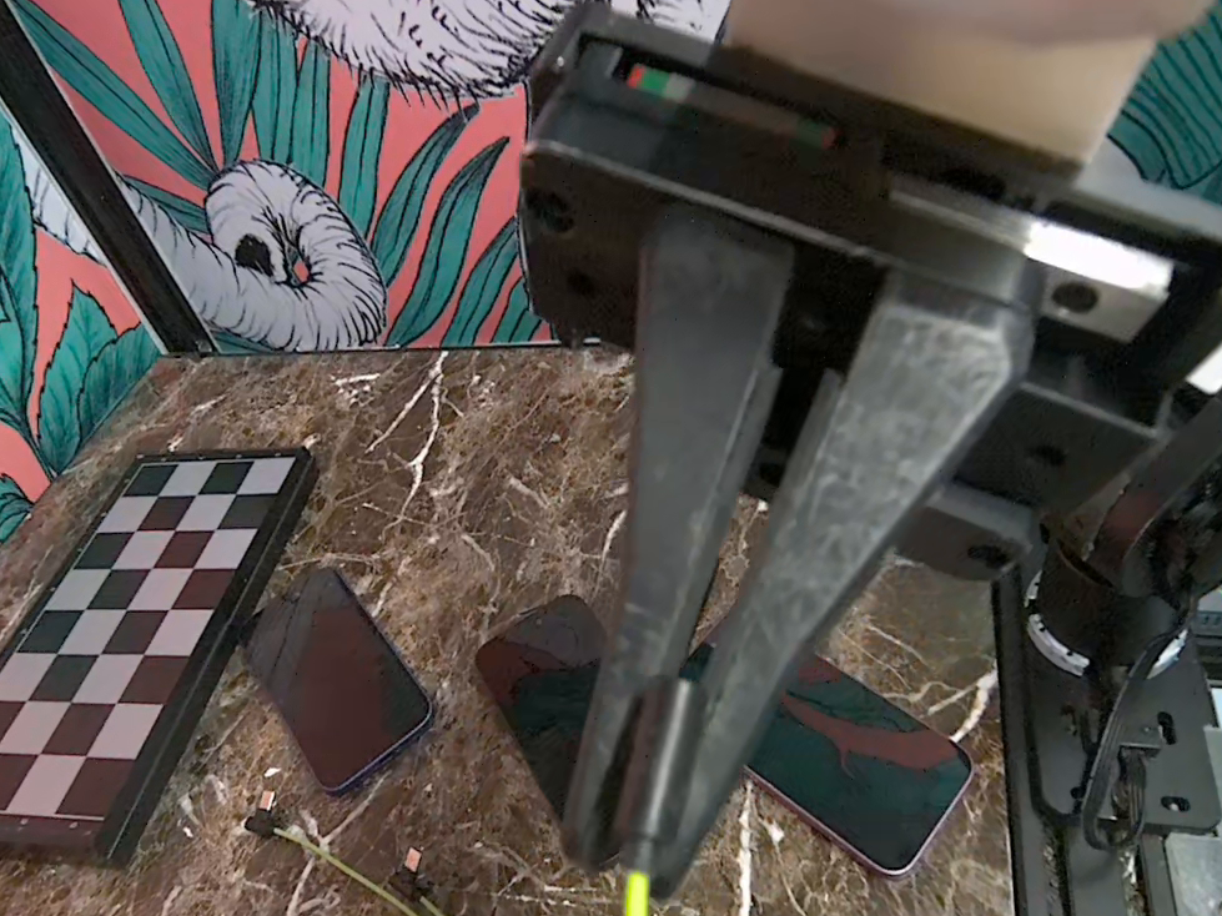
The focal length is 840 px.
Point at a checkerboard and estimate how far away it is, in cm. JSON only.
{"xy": [48, 771], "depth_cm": 46.1}
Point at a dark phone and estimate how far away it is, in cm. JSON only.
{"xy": [355, 709], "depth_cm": 47.7}
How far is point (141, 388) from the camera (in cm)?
75.1
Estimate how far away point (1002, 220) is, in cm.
11.2
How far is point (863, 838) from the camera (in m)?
0.379
